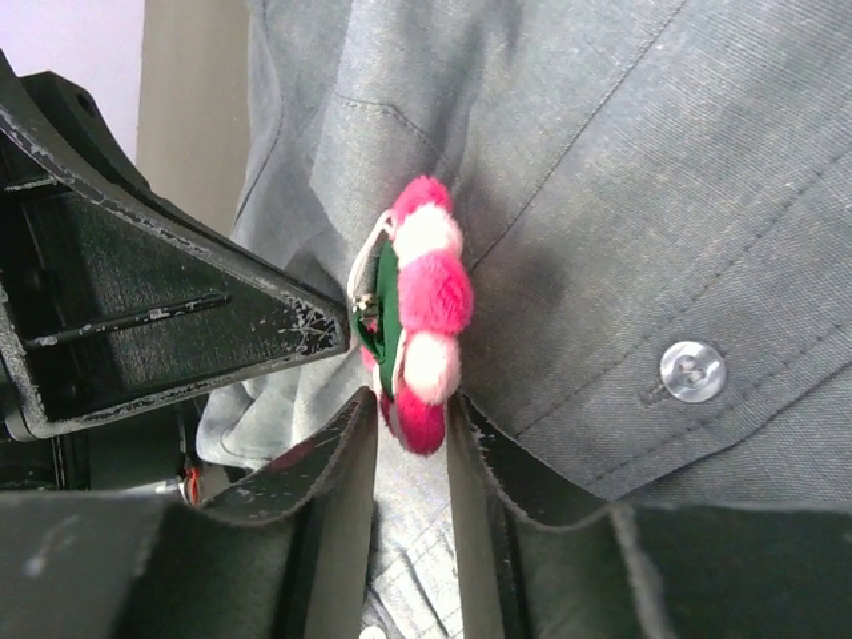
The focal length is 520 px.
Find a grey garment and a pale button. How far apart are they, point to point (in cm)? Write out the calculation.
Grey garment: pixel (643, 159), depth ≈ 10.1 cm
Pale button: pixel (694, 373), depth ≈ 9.6 cm
Difference in the image plane ≈ 4.2 cm
Depth difference = 10.1 - 9.6 = 0.5 cm
Distance = √(difference in the image plane² + depth difference²) = √(4.2² + 0.5²) = 4.2 cm
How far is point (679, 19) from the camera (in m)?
0.094
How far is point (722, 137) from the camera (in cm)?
9.0
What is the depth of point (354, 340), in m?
0.177
